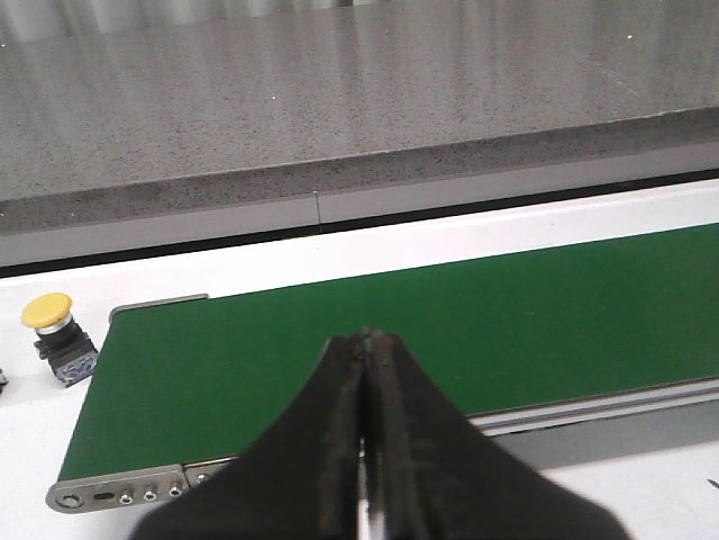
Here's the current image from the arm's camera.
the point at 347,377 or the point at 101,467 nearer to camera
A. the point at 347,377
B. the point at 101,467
A. the point at 347,377
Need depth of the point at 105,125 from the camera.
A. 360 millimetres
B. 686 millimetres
B. 686 millimetres
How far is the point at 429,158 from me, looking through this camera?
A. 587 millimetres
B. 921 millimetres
A. 587 millimetres
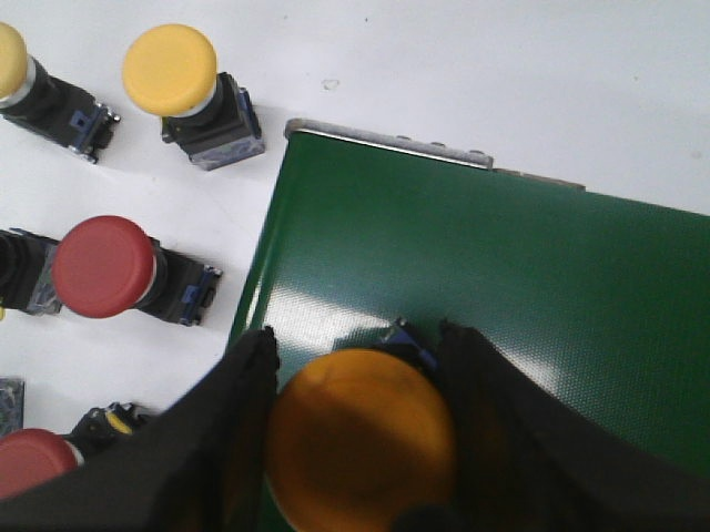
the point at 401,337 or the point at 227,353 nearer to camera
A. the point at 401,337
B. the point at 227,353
B. the point at 227,353
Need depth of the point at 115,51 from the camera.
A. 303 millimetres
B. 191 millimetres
A. 303 millimetres
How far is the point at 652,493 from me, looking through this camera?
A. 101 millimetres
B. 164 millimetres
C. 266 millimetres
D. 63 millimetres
D. 63 millimetres
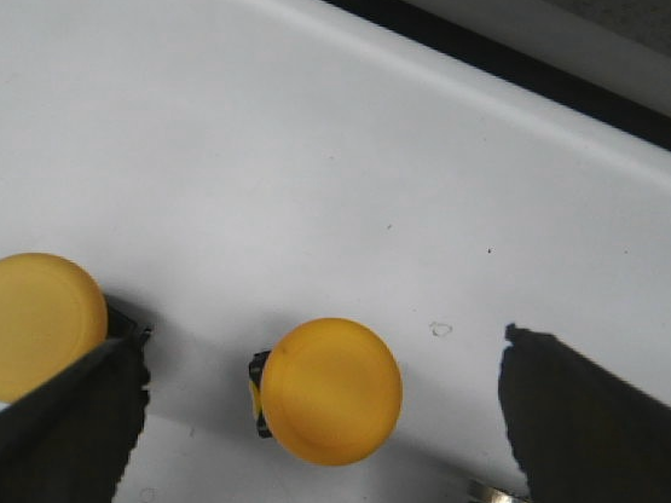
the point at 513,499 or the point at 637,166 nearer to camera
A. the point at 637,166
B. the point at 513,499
B. the point at 513,499
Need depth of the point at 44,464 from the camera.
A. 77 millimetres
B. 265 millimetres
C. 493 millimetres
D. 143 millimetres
A. 77 millimetres
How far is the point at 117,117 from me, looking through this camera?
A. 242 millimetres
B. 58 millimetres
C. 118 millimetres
A. 242 millimetres
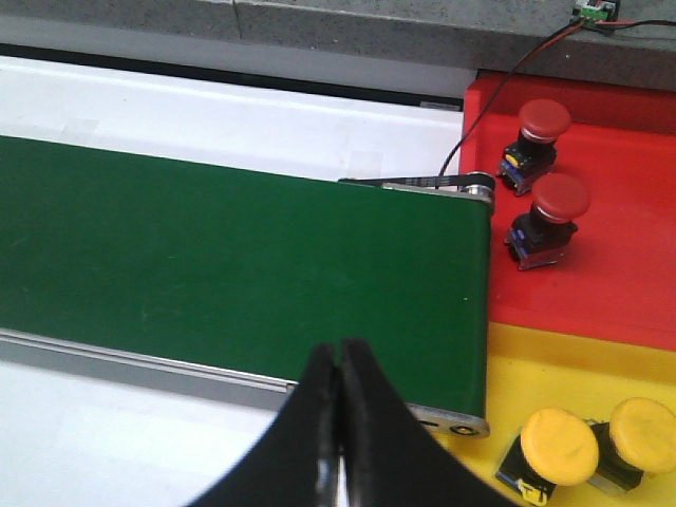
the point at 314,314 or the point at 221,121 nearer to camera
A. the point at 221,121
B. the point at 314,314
B. the point at 314,314
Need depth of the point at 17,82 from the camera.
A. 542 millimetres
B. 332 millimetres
A. 542 millimetres
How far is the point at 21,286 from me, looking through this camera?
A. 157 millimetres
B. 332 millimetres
B. 332 millimetres
